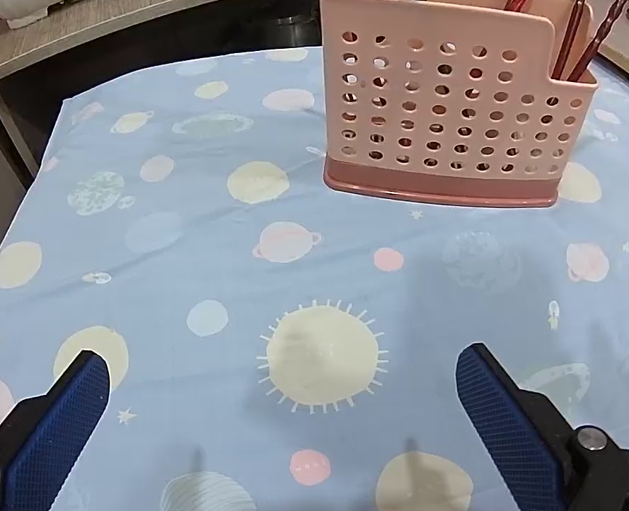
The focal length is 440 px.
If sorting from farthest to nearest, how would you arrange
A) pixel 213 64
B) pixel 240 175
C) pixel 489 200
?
pixel 213 64
pixel 240 175
pixel 489 200

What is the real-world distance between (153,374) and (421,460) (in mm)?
153

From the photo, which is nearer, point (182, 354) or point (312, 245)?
point (182, 354)

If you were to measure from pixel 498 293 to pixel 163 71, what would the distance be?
1.380 ft

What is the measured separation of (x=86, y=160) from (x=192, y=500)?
1.003ft

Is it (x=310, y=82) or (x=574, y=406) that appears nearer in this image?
(x=574, y=406)

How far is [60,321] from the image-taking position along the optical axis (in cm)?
24.9

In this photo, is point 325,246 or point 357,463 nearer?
point 357,463

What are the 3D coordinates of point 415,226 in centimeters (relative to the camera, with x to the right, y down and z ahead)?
(6.9, -1.9, 29.2)

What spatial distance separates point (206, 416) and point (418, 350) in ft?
0.395

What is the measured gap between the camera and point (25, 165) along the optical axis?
0.585m

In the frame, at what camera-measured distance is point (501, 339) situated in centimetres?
23.7

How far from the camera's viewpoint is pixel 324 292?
0.861 ft

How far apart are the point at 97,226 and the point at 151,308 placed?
9.5 centimetres

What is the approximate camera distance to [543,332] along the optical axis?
9.33 inches

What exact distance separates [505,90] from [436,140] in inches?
2.25

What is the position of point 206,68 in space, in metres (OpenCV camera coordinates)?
(-0.119, -0.209, 0.446)

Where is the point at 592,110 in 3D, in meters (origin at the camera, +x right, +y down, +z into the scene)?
(0.301, -0.146, 0.379)

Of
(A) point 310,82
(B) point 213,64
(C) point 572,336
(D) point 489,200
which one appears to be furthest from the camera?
(B) point 213,64

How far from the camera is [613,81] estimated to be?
1.394ft

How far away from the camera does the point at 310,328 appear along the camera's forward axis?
0.248m

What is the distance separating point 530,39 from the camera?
0.662 feet

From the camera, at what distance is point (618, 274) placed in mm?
257
